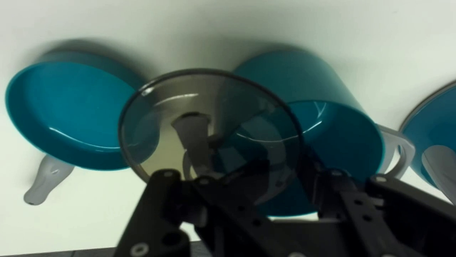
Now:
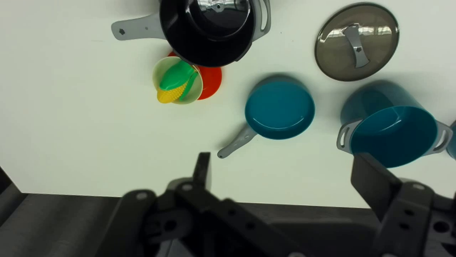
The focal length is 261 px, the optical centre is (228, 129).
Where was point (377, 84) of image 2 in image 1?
[271, 51]
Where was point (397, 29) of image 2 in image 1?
out of view
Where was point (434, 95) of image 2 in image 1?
[378, 66]
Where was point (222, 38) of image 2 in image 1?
out of view
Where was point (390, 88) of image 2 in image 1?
[296, 60]
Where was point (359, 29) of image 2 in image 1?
out of view
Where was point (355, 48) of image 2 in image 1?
out of view
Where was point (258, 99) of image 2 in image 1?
[47, 98]
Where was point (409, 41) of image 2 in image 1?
out of view
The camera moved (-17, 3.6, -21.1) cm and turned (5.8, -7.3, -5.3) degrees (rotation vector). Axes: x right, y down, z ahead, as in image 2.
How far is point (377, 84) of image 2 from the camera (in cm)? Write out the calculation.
In image 1: (271, 51)
Lens distortion: small
With the camera's turn undone = (271, 51) rotated by (-5.8, 7.3, 5.3) degrees = (311, 83)
Parallax in x = 311 − 377 = -66 px
Pixels from centre = 311 − 228 = 83 px
Depth = (focal length × move right − pixels from centre × move ahead) ÷ parallax = (261 × (-17) − 83 × (-21.1)) ÷ (-66) = (-4437 − (-1751.3)) ÷ (-66) = -2685.7 ÷ (-66) = 40.7 cm
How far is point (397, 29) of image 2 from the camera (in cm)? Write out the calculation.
In image 1: out of view, so can't triangulate
Depth by eye ≈ 36.0 cm
